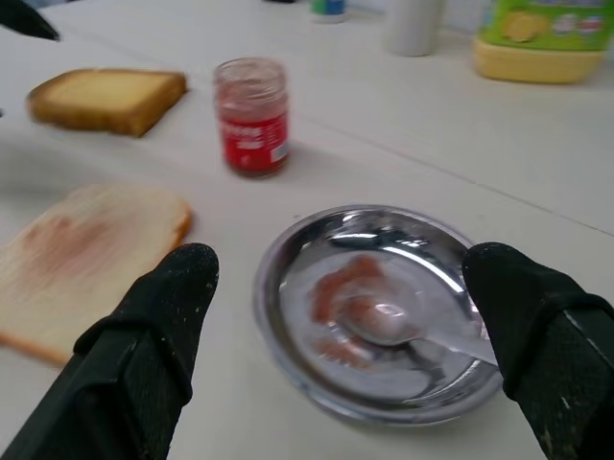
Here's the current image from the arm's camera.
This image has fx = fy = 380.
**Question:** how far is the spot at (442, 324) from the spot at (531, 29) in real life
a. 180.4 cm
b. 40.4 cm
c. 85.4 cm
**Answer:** b. 40.4 cm

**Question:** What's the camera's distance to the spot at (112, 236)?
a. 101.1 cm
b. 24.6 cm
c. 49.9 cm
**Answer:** b. 24.6 cm

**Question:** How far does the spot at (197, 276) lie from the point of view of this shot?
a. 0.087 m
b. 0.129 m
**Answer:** a. 0.087 m

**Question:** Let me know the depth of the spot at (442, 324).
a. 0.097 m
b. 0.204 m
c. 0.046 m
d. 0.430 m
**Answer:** b. 0.204 m

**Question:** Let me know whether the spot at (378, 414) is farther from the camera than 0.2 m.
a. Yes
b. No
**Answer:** b. No

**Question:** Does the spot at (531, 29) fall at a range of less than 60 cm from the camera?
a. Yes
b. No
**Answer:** a. Yes

